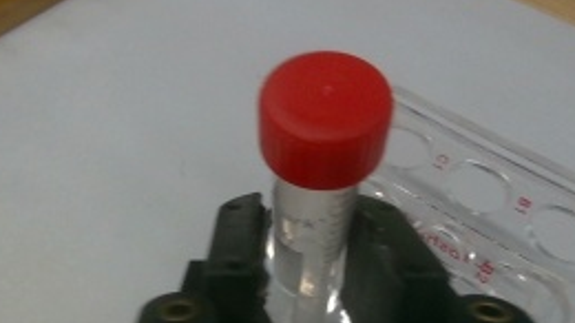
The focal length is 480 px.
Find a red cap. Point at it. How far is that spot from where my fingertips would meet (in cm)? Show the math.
Where the fingertips would meet: at (296, 238), depth ≈ 11.2 cm
Red cap: at (326, 96), depth ≈ 6.0 cm
Forward = object depth - fingertip depth = 6.0 - 11.2 = -5.2 cm
Right of the fingertips ≈ 0.0 cm
Down from the fingertips ≈ -2.1 cm
Distance = √(forward² + right² + down²) = √((-5.2)² + 0.0² + (-2.1)²) = 5.6 cm
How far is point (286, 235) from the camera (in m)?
0.086
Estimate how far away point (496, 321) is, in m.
0.069
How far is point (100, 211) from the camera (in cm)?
21.1
